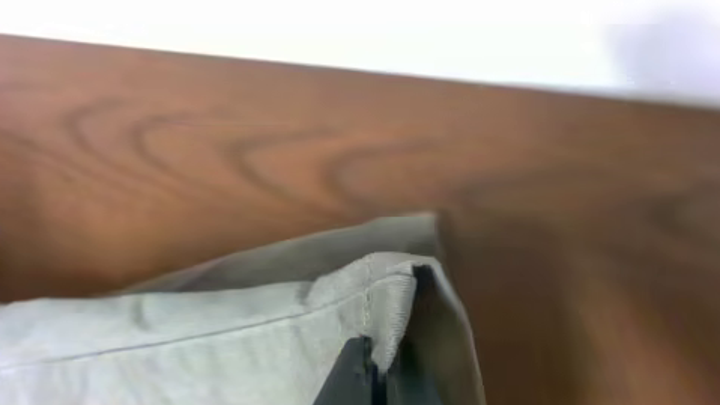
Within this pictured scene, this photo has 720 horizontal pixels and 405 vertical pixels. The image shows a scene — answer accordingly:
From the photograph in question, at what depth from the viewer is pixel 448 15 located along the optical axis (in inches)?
13.37

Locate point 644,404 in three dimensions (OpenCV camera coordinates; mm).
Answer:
(159, 113, 265)

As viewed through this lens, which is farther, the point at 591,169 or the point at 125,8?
the point at 125,8

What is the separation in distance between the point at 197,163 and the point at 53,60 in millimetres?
258

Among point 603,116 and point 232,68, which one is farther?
point 232,68

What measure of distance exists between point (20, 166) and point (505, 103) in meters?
0.453

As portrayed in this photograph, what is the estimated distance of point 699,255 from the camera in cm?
29.1

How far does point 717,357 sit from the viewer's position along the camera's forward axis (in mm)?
265

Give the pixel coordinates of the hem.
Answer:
(394, 303)

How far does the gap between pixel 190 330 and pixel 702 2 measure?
360mm

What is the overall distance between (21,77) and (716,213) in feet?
2.158

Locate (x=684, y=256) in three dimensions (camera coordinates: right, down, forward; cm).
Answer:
(20.2, 3.4, 29.3)

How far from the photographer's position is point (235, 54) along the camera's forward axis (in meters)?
0.475

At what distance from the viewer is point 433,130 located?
0.380m

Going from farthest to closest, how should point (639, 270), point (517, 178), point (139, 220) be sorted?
point (139, 220)
point (517, 178)
point (639, 270)

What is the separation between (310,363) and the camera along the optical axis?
0.953 ft

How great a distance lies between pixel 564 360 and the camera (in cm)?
28.5

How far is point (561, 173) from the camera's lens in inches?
13.26
